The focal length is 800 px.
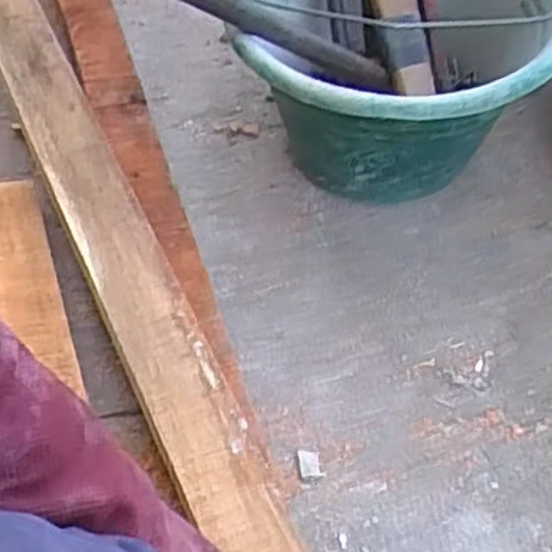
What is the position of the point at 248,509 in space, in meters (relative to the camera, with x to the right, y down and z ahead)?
(-0.016, 0.137, 0.470)

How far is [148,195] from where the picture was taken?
661mm

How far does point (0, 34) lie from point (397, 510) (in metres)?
0.529

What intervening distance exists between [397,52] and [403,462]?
33.0 cm

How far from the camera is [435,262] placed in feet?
2.202

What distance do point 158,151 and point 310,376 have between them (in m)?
0.238

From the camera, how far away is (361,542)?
0.533 m

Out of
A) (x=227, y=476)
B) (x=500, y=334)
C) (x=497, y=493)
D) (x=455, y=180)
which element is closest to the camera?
(x=227, y=476)

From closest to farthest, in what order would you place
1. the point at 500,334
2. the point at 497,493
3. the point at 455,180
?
the point at 497,493 < the point at 500,334 < the point at 455,180

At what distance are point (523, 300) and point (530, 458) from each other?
13.4cm

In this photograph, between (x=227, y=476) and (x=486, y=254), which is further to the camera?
(x=486, y=254)

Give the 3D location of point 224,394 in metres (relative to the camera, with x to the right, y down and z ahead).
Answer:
(-0.033, 0.077, 0.518)

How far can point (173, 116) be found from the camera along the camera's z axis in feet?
2.577

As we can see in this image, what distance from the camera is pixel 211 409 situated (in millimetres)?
507

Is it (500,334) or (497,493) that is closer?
(497,493)

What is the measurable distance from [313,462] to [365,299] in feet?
0.484

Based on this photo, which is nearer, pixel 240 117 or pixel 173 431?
pixel 173 431

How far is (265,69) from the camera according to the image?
59.1cm

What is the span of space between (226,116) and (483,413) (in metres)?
0.375

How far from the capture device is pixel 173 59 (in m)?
0.838

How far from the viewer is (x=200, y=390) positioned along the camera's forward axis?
51.4 cm

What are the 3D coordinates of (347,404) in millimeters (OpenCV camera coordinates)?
(52, 95, 595)

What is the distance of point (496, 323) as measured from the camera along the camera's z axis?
637 millimetres
